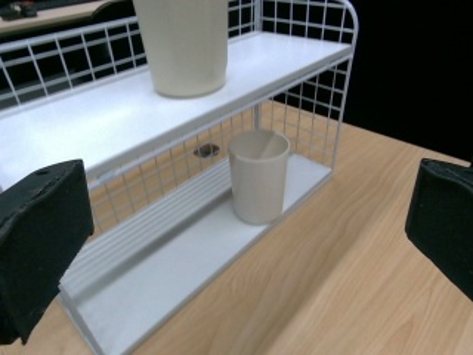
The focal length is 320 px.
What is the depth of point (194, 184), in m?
0.486
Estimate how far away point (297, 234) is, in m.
0.418
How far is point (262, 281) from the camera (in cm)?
36.3
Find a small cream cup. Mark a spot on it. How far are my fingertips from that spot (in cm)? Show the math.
Where the fingertips would meet: pixel (254, 183), depth ≈ 11.2 cm
Small cream cup: pixel (256, 176), depth ≈ 36.0 cm
Ahead = object depth − fingertip depth = 36.0 − 11.2 = 24.8 cm
Right of the fingertips ≈ 2.4 cm
Down from the fingertips ≈ -0.3 cm
Total distance = √(ahead² + right² + down²) = √(24.8² + 2.4² + (-0.3)²) = 24.9 cm
